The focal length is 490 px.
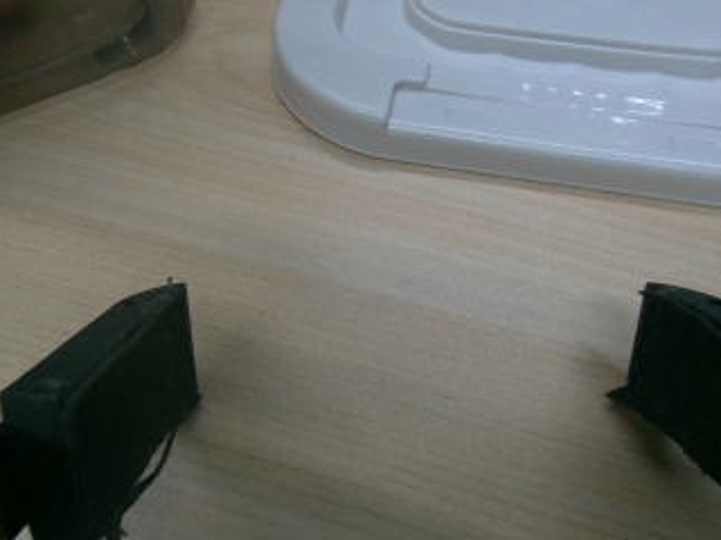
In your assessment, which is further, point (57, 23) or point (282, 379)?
point (57, 23)

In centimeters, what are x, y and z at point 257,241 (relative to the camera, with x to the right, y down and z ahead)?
(-2.4, -0.7, 11.6)

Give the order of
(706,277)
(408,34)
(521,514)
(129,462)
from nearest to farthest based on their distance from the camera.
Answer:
(129,462)
(521,514)
(706,277)
(408,34)

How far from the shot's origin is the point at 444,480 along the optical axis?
3.57 inches

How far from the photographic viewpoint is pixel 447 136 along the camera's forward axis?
117 millimetres

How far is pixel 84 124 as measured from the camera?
0.446 feet

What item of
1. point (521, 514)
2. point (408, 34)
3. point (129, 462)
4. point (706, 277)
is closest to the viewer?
point (129, 462)

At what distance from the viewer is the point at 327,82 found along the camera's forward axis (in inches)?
4.82

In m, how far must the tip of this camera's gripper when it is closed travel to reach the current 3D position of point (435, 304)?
0.008

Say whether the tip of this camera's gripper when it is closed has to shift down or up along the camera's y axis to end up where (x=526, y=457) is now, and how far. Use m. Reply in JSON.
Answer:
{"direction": "down", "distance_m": 0.029}

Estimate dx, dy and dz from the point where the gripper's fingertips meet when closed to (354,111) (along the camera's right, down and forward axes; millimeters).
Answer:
(-12, -45, 7)

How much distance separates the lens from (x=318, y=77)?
0.123 metres

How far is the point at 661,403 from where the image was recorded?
77 mm

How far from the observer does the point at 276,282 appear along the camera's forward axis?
0.365 ft

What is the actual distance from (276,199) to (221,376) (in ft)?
0.149

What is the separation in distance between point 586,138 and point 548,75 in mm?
26

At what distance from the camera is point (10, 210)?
123mm

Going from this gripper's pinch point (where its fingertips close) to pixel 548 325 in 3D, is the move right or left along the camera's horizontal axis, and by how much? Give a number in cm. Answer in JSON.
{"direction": "right", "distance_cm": 3.0}

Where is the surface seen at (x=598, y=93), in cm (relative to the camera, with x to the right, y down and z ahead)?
(6.3, -4.7, 12.8)

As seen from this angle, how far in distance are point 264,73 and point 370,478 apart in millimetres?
114

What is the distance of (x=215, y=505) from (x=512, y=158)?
99 millimetres

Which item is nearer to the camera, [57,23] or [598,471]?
[598,471]

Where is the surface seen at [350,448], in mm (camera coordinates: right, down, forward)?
(-2, 34, 94)

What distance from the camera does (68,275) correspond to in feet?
0.372

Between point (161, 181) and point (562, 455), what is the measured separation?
11.2 centimetres

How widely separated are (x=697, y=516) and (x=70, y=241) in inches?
5.64

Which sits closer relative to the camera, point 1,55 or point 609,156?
point 609,156
